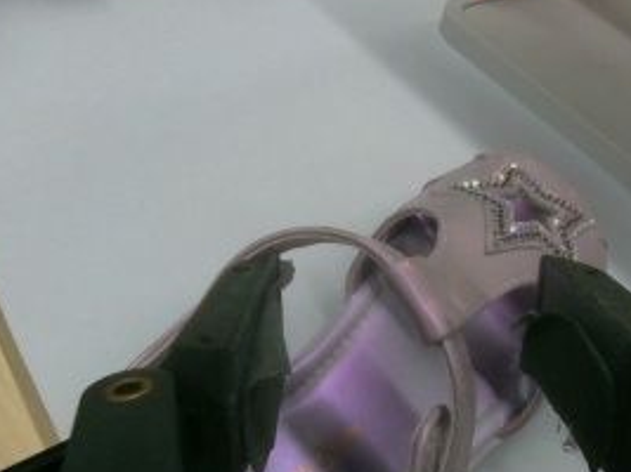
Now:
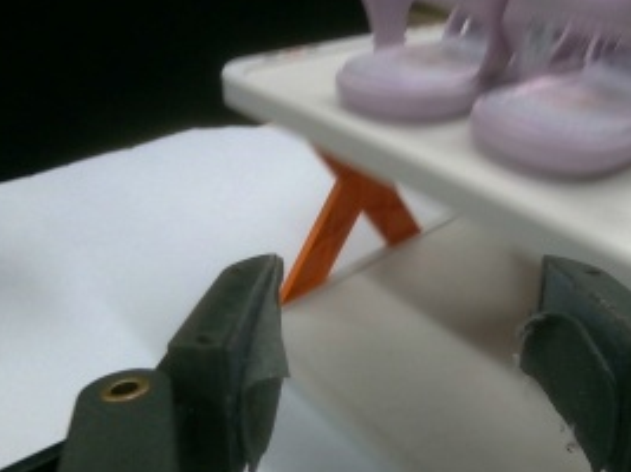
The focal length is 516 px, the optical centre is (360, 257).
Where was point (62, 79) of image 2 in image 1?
out of view
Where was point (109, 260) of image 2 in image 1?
out of view
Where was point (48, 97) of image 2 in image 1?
out of view
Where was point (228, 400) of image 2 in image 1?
on the gripper
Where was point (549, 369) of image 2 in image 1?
on the gripper
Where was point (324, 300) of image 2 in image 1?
[523, 3]
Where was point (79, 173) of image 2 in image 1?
out of view
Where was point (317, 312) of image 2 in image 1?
[516, 13]
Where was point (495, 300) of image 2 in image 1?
out of view
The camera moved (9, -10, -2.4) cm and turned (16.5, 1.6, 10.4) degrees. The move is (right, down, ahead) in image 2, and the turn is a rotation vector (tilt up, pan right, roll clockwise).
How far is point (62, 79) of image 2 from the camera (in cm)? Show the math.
Match in image 1: out of view, so can't triangulate
Estimated depth: about 97.8 cm
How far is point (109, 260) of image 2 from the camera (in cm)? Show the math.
Match in image 1: out of view, so can't triangulate
Estimated depth: about 39.2 cm
